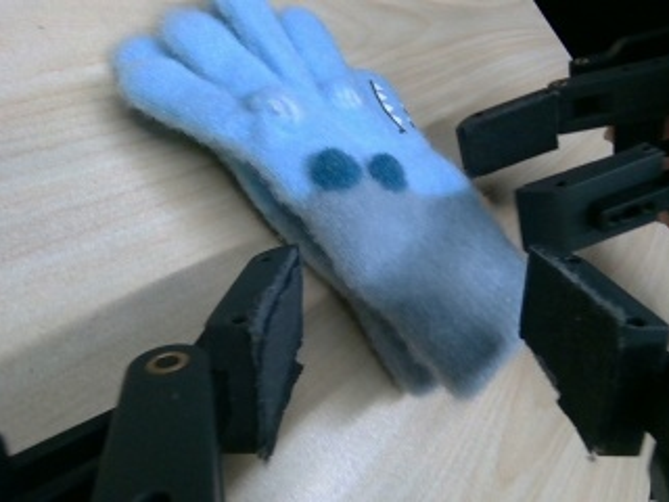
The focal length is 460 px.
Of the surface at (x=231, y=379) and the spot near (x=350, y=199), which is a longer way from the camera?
the spot near (x=350, y=199)
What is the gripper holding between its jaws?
Nothing, its jaws are open.
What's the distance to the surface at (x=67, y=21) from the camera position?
119 millimetres
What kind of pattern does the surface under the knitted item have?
The surface has a pale wood-grain pattern.
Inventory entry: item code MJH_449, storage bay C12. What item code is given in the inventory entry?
The item code is MJH_449.
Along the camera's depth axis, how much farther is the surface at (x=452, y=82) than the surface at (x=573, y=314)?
153 millimetres
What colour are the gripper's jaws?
The gripper's jaws are black.
